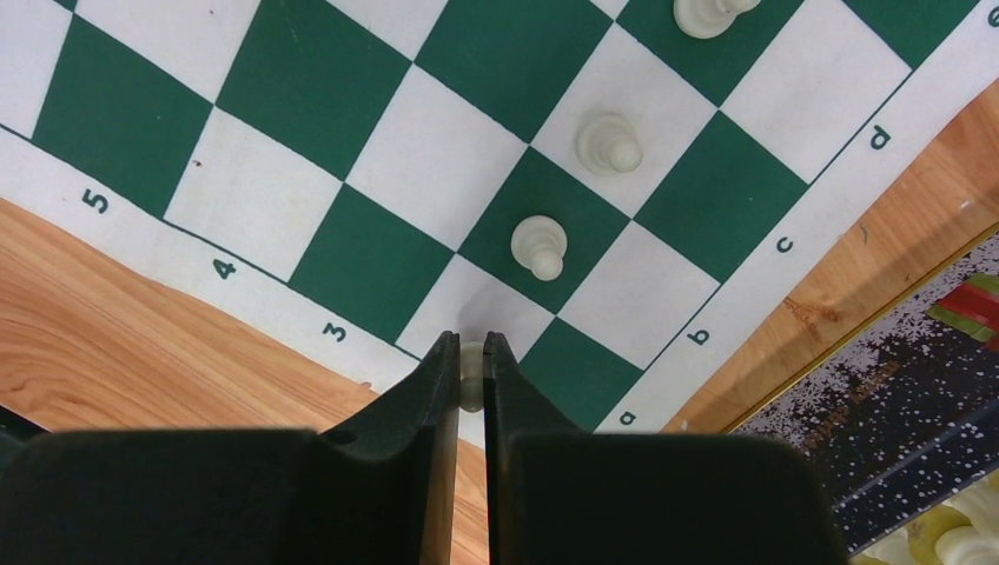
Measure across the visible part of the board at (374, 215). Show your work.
Actual size ≈ 23.5 cm
Opposite edges: (38, 215), (858, 215)
Size in the image = 858 - 38 = 820 px
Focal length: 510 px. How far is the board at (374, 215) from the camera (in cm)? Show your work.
Distance = focal length · actual size / size in the image = 510 · 23.5 / 820 = 14.6 cm
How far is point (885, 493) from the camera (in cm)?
12.8
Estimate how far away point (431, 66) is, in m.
0.13
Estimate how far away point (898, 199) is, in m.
0.15
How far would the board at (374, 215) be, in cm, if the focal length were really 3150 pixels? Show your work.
Distance = focal length · actual size / size in the image = 3150 · 23.5 / 820 = 90.3 cm
